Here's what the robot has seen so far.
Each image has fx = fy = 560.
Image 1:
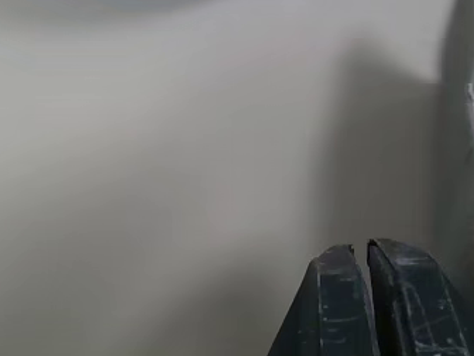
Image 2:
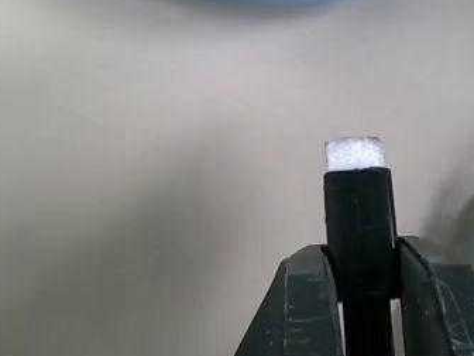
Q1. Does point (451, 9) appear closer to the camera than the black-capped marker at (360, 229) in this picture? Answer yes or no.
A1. no

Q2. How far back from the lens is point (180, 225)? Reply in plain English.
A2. Roughly 19.5 centimeters from the viewpoint.

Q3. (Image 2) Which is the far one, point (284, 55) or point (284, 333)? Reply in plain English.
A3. That would be point (284, 55).

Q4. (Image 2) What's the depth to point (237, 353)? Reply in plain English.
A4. 7.1 centimeters, roughly.

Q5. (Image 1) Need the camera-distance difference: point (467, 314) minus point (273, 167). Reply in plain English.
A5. -10.5 centimeters, approximately.

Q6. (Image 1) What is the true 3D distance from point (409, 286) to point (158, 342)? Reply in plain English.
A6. They're about 8.5 centimeters apart.

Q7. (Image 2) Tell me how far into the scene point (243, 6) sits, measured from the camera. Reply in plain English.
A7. It's 23.9 centimeters away.

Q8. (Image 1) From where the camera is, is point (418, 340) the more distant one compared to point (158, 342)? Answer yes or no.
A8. no

